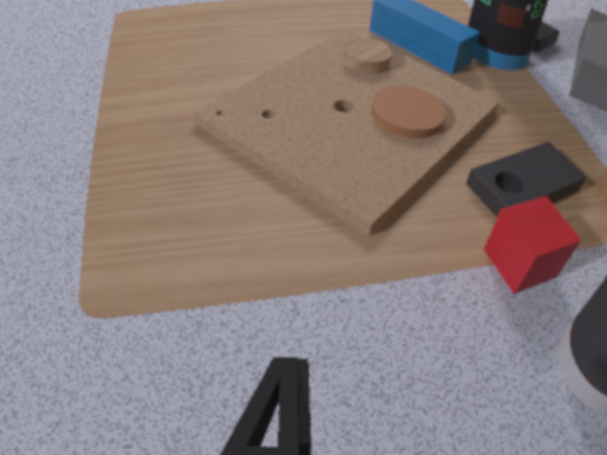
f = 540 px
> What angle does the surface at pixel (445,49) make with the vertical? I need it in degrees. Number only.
0
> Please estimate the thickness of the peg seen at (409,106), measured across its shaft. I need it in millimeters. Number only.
50
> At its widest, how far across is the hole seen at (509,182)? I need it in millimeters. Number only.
19
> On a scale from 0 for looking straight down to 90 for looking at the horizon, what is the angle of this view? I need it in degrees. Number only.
41
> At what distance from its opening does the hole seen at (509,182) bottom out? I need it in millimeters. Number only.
7
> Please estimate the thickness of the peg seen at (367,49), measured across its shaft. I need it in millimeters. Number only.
37
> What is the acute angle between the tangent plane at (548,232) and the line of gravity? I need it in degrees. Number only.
90
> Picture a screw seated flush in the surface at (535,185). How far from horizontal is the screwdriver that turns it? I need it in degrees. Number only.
90
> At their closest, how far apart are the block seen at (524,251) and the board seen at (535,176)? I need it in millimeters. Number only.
11
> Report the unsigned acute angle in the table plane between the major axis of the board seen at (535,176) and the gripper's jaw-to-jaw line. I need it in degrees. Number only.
27
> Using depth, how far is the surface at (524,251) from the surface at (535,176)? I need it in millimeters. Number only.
82
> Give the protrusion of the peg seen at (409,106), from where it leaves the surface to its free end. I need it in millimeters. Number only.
8
